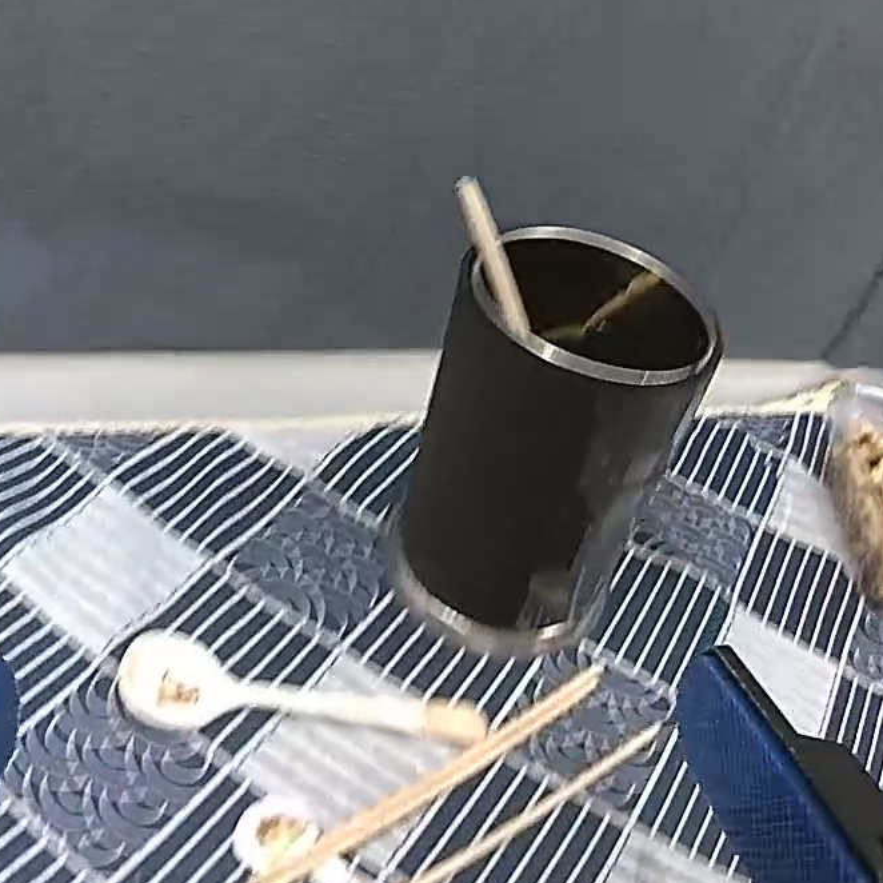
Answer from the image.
In real life, the black holder cup at pixel (548, 432) is about 7.4 inches long.
A gripper closing on the black holder cup at pixel (548, 432) needs an opening of about 3.6 inches.
